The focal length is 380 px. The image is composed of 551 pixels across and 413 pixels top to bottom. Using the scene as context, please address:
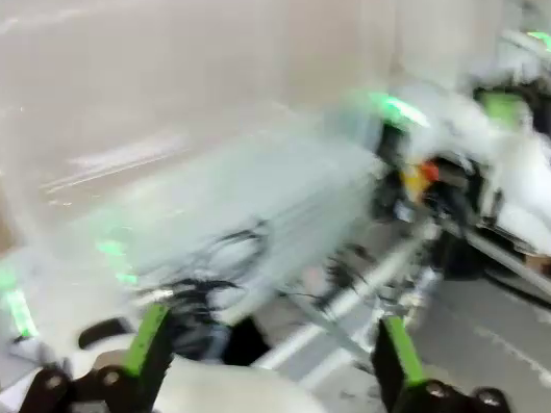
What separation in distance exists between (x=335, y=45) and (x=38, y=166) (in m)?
0.353

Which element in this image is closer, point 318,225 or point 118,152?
point 118,152

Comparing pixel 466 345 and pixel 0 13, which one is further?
pixel 466 345

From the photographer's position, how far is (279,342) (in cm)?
78.5

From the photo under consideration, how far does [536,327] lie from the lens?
2.107 meters

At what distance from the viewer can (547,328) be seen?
2067 millimetres

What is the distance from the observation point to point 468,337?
230.5cm

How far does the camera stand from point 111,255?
0.457 meters

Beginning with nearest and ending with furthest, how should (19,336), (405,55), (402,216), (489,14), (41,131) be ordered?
(41,131) < (19,336) < (405,55) < (489,14) < (402,216)

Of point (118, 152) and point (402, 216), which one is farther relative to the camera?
point (402, 216)

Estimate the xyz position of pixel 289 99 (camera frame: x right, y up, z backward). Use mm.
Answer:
(16, 121, -416)

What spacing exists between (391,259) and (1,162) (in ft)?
3.051

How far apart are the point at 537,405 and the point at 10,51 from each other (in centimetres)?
268.9

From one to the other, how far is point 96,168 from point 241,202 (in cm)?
35.8

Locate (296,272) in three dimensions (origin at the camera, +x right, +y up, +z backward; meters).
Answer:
(0.048, -0.150, -0.854)

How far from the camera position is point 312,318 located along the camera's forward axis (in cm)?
82.9

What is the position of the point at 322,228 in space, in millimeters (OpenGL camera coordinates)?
(107, -49, -853)

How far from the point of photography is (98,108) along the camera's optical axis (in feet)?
0.895

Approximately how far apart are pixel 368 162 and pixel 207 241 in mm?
445

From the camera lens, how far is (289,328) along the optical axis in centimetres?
81.0

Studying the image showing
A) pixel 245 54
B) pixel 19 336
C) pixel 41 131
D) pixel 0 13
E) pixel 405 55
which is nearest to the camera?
pixel 0 13

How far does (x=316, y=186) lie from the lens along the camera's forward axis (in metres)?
0.769

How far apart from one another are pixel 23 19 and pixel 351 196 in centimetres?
77.2
